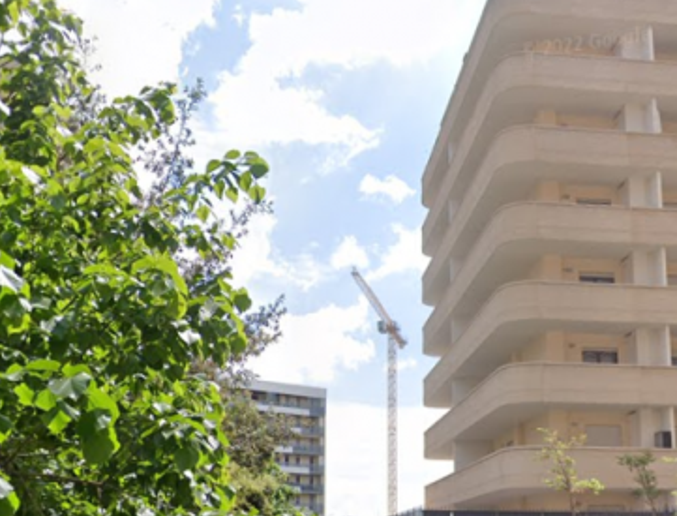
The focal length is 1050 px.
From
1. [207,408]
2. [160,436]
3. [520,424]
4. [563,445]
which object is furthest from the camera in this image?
[520,424]

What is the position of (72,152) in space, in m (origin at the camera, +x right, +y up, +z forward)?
(-1.97, 0.78, 7.96)

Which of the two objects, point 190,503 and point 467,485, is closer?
point 190,503

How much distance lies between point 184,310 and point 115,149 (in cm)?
140

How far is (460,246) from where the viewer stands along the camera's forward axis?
52.1 metres

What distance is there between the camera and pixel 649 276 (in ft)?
136

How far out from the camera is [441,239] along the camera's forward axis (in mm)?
60928

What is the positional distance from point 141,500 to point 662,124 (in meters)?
41.2

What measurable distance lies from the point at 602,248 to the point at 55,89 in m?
36.3

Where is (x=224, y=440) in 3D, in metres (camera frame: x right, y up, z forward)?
(-0.63, -1.01, 5.91)

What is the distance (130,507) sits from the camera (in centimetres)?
686

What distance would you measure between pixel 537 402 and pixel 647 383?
4.30m

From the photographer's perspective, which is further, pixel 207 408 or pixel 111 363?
pixel 207 408

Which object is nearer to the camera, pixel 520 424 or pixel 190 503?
pixel 190 503

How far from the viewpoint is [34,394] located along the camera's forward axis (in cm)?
458

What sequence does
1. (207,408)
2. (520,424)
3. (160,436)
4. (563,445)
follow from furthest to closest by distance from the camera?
(520,424) → (563,445) → (207,408) → (160,436)

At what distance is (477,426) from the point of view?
47188 mm

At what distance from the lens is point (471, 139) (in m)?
47.2

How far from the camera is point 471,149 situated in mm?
47558

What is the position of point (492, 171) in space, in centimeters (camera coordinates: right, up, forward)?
(634, 356, 4288)

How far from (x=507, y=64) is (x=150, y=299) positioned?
126ft

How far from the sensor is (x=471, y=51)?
4930 cm

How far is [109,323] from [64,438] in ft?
2.47
